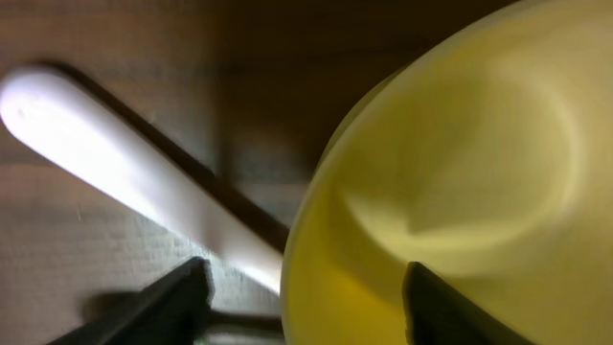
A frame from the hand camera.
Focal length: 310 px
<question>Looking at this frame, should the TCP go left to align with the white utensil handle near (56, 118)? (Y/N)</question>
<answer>Y</answer>
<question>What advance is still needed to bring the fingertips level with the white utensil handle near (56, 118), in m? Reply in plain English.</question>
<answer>The remaining forward travel before the fingers are even with the white utensil handle near (56, 118) is 0.016 meters.</answer>
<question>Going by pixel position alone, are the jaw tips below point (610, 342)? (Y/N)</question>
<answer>N.</answer>
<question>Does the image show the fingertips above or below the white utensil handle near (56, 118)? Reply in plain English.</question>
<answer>In the image, the fingertips are below the white utensil handle near (56, 118).</answer>
